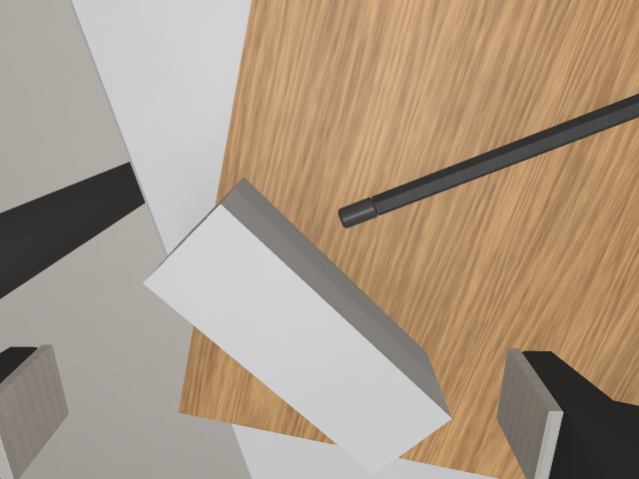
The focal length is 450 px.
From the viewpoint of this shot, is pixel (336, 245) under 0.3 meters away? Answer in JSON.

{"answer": true}

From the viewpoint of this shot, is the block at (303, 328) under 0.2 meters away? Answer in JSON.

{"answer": true}

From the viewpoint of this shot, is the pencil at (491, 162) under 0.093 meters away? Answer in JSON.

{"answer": false}

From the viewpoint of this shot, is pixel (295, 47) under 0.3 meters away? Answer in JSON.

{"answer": true}

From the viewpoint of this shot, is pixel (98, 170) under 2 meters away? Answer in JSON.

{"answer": true}

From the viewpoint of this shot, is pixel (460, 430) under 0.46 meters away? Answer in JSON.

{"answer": true}

